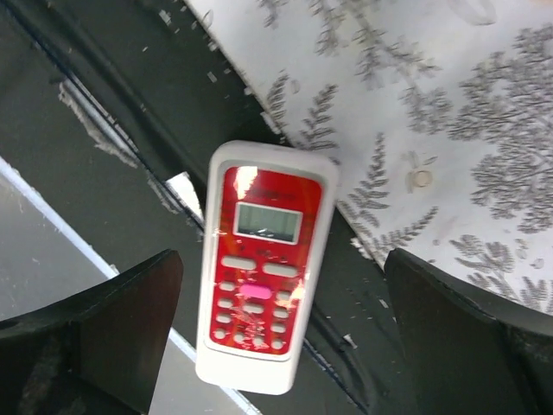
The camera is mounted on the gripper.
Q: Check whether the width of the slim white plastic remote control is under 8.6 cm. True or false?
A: true
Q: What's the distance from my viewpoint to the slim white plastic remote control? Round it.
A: 15 cm
